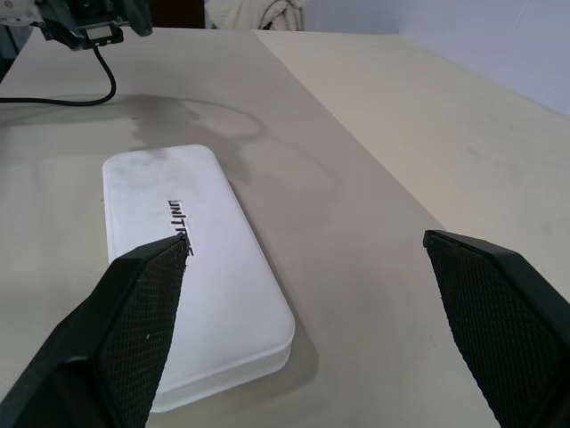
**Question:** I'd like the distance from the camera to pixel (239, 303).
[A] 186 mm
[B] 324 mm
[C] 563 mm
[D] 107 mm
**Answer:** A

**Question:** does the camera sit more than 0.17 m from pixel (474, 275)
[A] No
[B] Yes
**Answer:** A

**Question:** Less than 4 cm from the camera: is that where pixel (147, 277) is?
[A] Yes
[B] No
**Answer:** B

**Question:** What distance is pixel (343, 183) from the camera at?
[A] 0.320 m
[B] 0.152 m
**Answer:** A

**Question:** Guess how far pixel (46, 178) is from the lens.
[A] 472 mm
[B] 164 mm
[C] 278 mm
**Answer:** C

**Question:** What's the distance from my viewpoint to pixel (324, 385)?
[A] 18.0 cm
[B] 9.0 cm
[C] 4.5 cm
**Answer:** A

